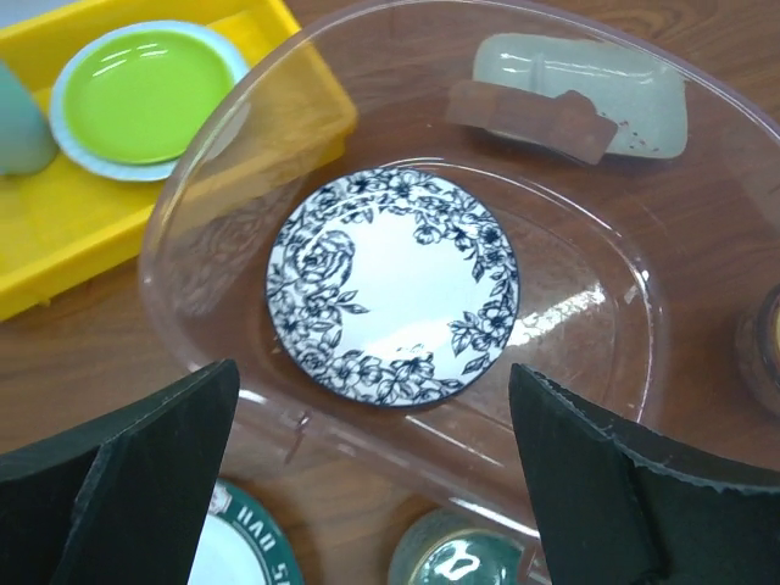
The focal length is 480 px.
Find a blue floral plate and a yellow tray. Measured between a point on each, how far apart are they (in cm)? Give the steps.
Blue floral plate: at (394, 280), depth ≈ 42.0 cm
Yellow tray: at (71, 224), depth ≈ 43.3 cm
Difference in the image plane ≈ 30.2 cm
Depth difference = 43.3 − 42.0 = 1.3 cm
Distance = √(difference in the image plane² + depth difference²) = √(30.2² + 1.3²) = 30.2 cm
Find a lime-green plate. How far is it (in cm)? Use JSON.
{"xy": [148, 88], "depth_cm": 44.2}
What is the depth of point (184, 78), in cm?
44.7
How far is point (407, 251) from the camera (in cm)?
43.0
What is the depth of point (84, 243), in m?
0.365
